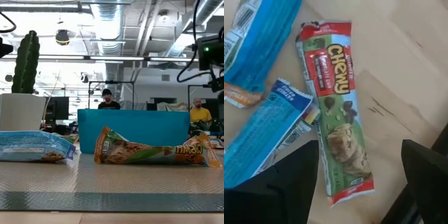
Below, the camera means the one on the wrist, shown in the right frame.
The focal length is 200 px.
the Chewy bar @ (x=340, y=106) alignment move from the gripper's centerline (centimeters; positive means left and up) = (1.1, 0.8)
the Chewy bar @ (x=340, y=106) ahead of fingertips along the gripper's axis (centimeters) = 4.3
